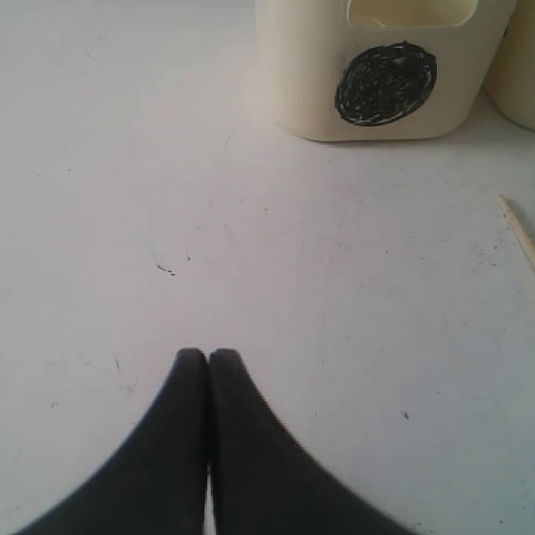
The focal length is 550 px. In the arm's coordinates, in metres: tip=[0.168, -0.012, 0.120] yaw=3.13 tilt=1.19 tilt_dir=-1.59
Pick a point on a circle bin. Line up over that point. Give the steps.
Circle bin: at (381, 67)
Going straight down, the gripper lands: below the picture
Error right in the picture ≈ 0.121 m
Error up in the picture ≈ 0.285 m
Picture right, in the arm's axes = (cos(yaw), sin(yaw)) = (cos(3.13), sin(3.13)) = (-1.000, 0.012)
Picture up, in the arm's axes = (-sin(yaw), cos(yaw)) = (-0.012, -1.000)
Move = error right × picture right + error up × picture up = 0.121 × (-1.000, 0.012) + 0.285 × (-0.012, -1.000) = (-0.124, -0.284) m
Goal = tip + move = (0.168, -0.012) + (-0.124, -0.284) = (0.044, -0.296) m
Length of the move = √((-0.124)² + (-0.284)²) = 0.310 m
Lined up before the move (within 0.02 m)? 0.310 ≥ 0.02, so no
